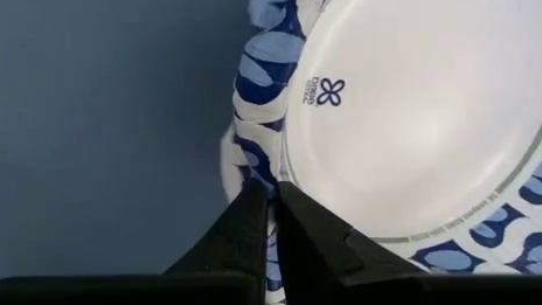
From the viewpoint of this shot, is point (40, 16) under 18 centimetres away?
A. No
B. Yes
B.
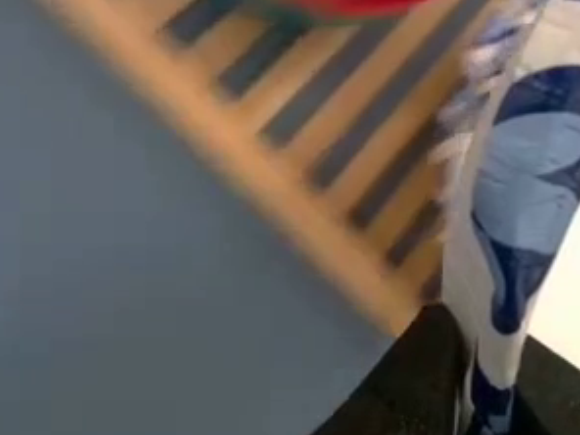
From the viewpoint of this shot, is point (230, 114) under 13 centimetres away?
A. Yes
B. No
B.
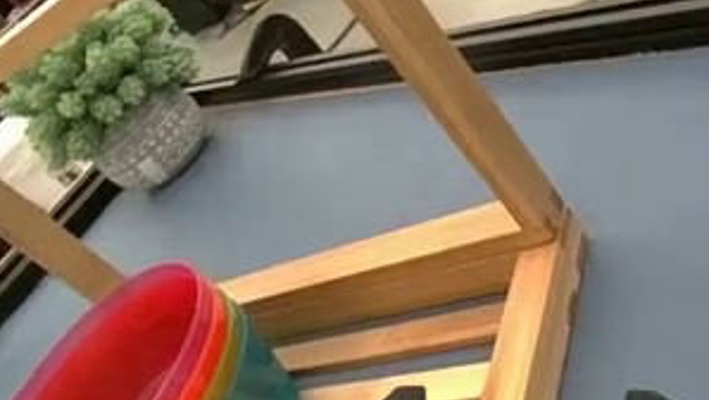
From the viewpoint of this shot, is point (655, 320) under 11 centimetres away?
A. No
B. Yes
A.
